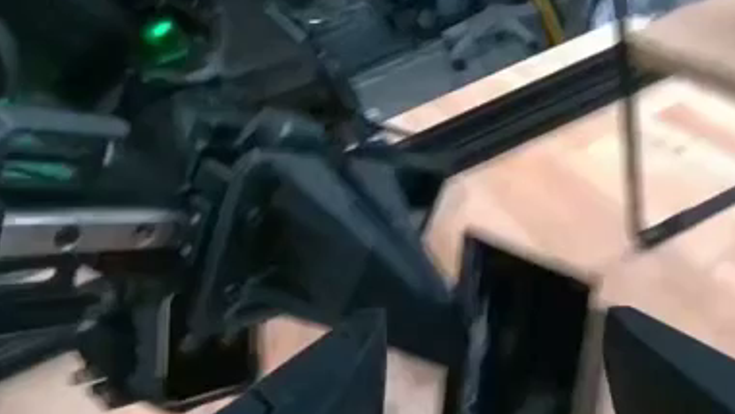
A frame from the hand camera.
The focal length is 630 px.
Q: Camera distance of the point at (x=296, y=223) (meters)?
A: about 0.182 m
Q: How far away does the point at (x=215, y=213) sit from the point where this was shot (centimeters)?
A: about 18.3 cm
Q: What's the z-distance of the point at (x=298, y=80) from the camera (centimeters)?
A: about 48.4 cm
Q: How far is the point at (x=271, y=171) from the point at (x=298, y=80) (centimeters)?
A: about 31.7 cm
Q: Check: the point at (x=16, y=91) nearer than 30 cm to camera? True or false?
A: true
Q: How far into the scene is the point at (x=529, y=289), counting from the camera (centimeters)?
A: about 14.8 cm
